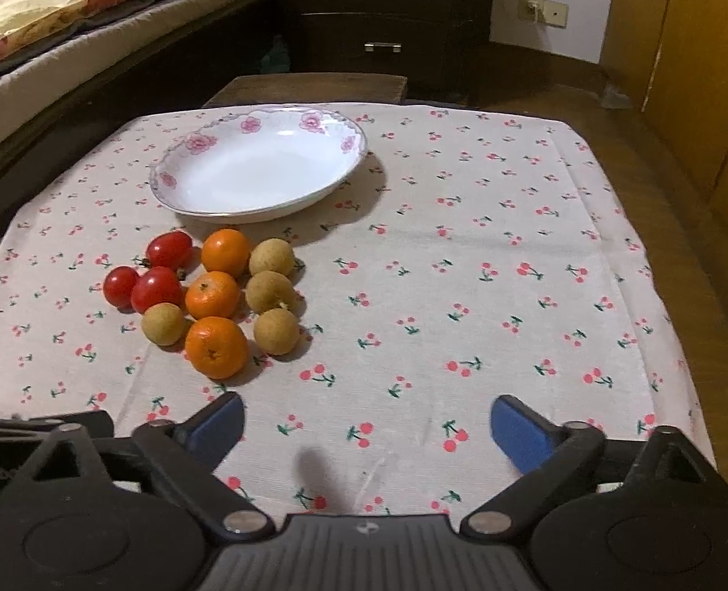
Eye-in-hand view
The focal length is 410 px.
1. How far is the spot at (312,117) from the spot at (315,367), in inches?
10.4 in
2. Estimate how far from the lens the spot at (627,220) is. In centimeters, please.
30.8 cm
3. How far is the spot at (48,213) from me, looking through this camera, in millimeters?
337 mm
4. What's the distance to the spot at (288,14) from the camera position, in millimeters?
931 mm
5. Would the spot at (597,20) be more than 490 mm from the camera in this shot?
yes
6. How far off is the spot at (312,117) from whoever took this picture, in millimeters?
380 mm
